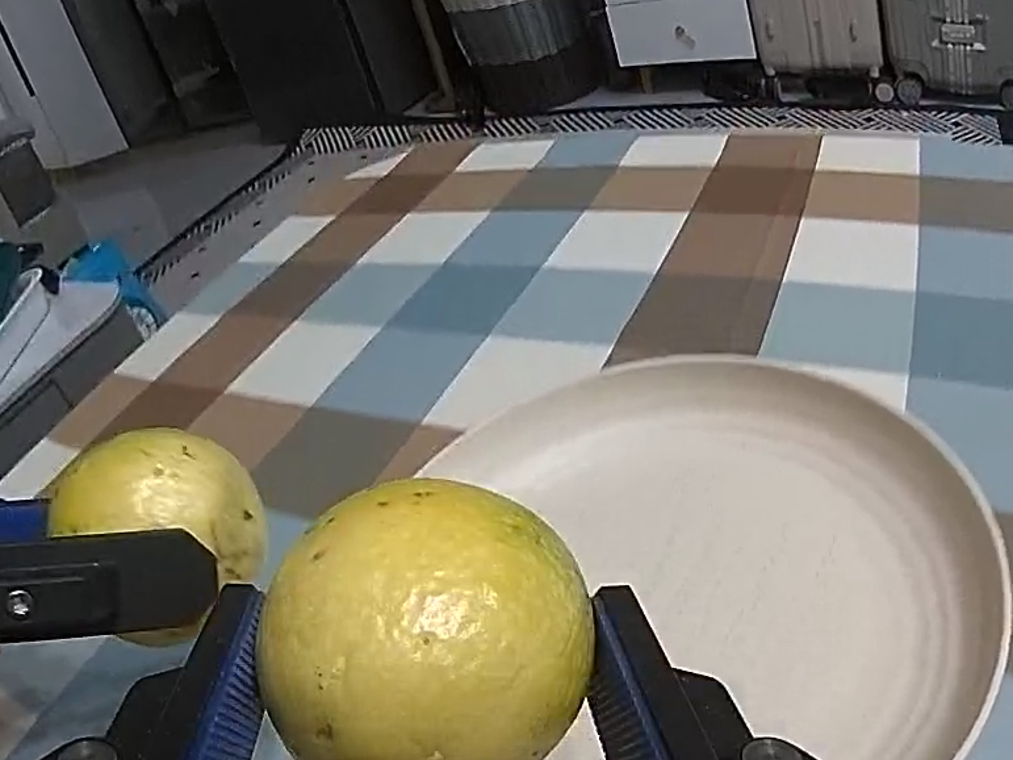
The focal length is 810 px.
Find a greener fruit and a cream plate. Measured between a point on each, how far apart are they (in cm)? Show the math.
Greener fruit: at (427, 623), depth ≈ 9.5 cm
Cream plate: at (807, 552), depth ≈ 22.9 cm
Difference in the image plane ≈ 11.9 cm
Depth difference = 22.9 - 9.5 = 13.4 cm
Distance = √(difference in the image plane² + depth difference²) = √(11.9² + 13.4²) = 17.9 cm
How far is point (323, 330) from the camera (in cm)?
44.0
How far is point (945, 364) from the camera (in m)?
0.275
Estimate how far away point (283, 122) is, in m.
2.377
